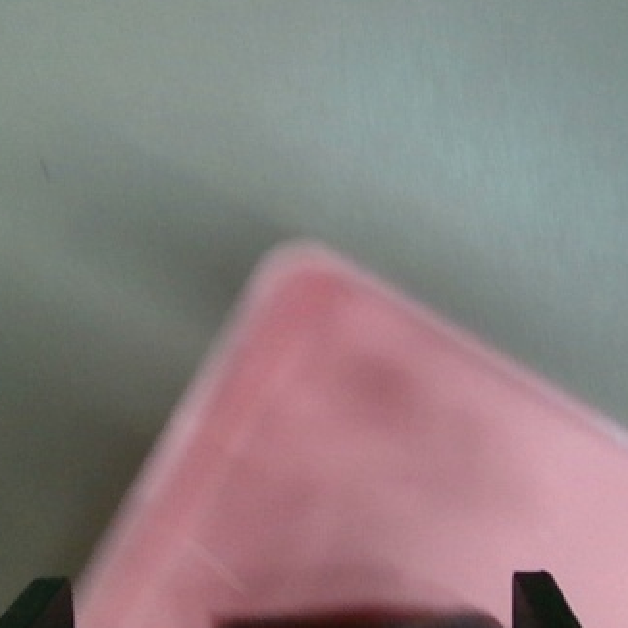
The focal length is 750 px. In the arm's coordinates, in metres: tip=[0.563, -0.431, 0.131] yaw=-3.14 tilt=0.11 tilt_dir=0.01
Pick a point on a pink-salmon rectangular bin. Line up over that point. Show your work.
Pink-salmon rectangular bin: at (355, 455)
Where the gripper would land: (351, 427)
Gap right in the image: about 0.001 m
Gap up in the image: about -0.011 m
Image right, in the arm's axes = (cos(yaw), sin(yaw)) = (cos(-3.14), sin(-3.14)) = (-1.000, -0.002)
Image up, in the arm's axes = (-sin(yaw), cos(yaw)) = (0.002, -1.000)
Move = gap right * image right + gap up * image up = 0.001 * (-1.000, -0.002) + (-0.011) * (0.002, -1.000) = (-0.001, 0.011) m
Target = tip + move = (0.563, -0.431) + (-0.001, 0.011) = (0.562, -0.420) m
Length of the move = sqrt((-0.001)^2 + 0.011^2) = 0.011 m
Lined up already (within 0.02 m)? 0.011 < 0.02, so yes
